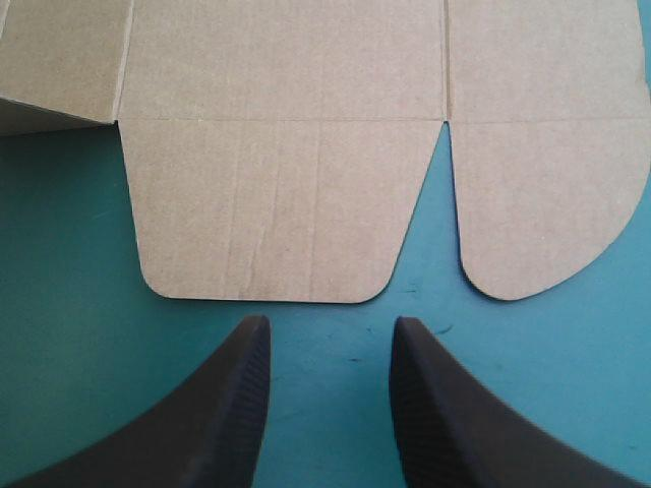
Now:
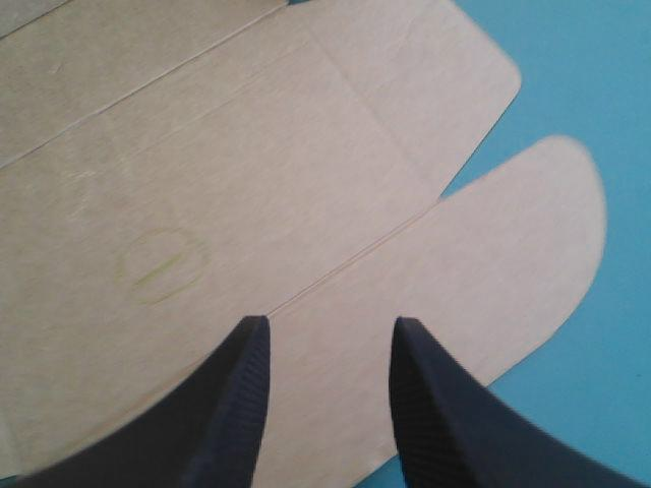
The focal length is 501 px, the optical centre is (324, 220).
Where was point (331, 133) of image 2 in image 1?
[367, 50]
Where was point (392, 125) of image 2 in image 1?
[440, 34]
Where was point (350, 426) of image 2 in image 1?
hidden
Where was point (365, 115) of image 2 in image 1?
[408, 25]
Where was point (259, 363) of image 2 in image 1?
on the gripper
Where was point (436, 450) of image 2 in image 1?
on the gripper
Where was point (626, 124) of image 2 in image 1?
out of view
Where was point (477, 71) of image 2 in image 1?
out of view
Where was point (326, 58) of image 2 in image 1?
out of view
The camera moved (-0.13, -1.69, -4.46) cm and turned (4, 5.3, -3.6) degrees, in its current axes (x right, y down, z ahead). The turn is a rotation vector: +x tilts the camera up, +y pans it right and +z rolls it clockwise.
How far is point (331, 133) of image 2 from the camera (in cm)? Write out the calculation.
In image 1: (367, 50)
Lens distortion: small
With the camera's turn undone = (367, 50) rotated by (-4, -5.3, 3.6) degrees = (329, 90)
Disparity in y = 90 - 133 = -43 px
Pixels from centre = 90 - 220 = -130 px
Depth = (focal length * move down - pixels from centre * move ahead) / disparity = (501 * (-1.69) - (-130) * (-4.46)) / (-43) = (-846.69 - 579.8) / (-43) = -1426.49 / (-43) = 33.2 cm
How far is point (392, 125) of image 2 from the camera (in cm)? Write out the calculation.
In image 1: (440, 34)
Lens distortion: small
With the camera's turn undone = (440, 34) rotated by (-4, -5.3, 3.6) degrees = (400, 82)
Disparity in y = 82 - 125 = -43 px
Pixels from centre = 82 - 220 = -138 px
Depth = (focal length * move down - pixels from centre * move ahead) / disparity = (501 * (-1.69) - (-138) * (-4.46)) / (-43) = (-846.69 - 615.48) / (-43) = -1462.17 / (-43) = 34.0 cm
